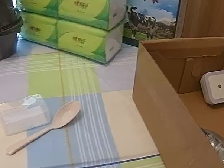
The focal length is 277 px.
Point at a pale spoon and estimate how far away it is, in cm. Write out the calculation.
Position in the image: (65, 115)
Edge pixels: (15, 152), (80, 103)
Size in the image = √((80 − 15)² + (152 − 103)²) = 81 px
Physical size ≈ 15.1 cm
Distance = focal length × physical size / size in the image = 277 × 15.1 / 81 = 51.6 cm
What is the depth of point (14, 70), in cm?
64.7
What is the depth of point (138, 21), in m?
0.68
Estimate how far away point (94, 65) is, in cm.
66.2
